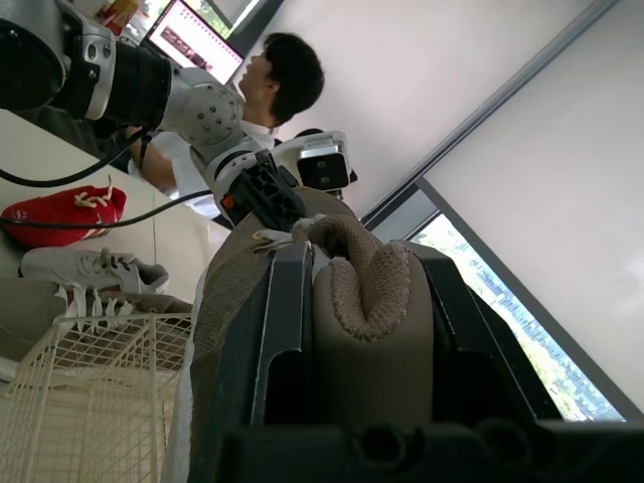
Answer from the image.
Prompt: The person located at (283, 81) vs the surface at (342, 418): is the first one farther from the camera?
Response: Yes.

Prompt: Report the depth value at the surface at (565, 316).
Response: 0.871 m.

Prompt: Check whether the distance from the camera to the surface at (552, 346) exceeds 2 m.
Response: No.

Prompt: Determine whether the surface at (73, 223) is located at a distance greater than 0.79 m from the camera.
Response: No.

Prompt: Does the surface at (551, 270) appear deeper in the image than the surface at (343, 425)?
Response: Yes.

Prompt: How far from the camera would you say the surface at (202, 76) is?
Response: 0.324 m.

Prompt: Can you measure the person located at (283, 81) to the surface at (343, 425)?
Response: 1.031 m.

